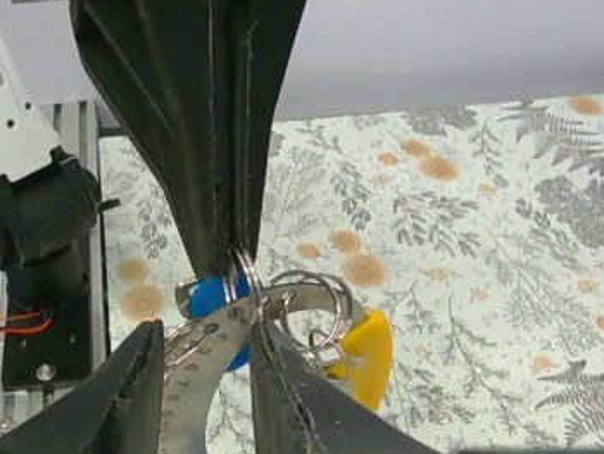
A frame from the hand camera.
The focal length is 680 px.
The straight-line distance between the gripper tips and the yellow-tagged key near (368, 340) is 3.2 inches.
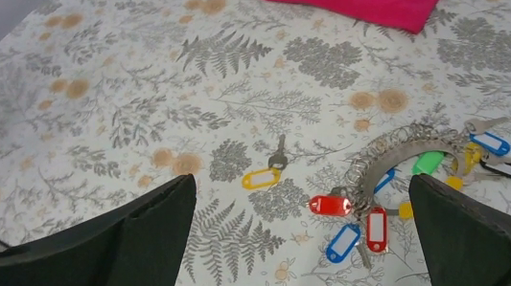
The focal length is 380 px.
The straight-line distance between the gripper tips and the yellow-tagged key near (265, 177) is 12.8 inches.
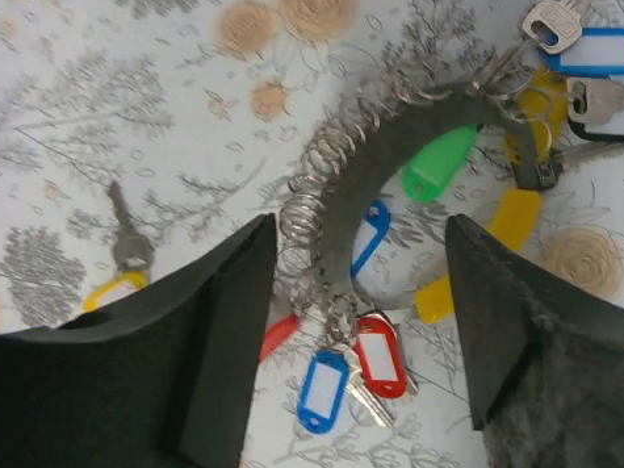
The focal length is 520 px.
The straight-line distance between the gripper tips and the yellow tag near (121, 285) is 8.1 inches.
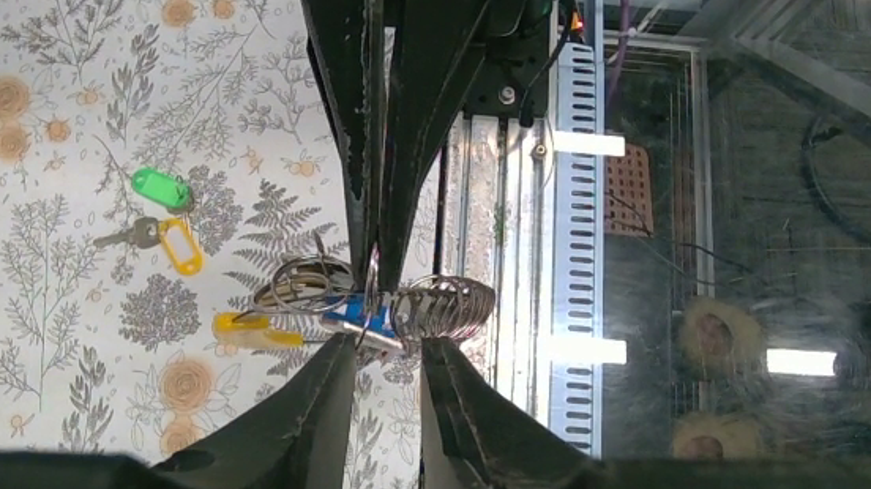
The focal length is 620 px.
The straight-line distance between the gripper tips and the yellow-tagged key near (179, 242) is 14.9 inches.
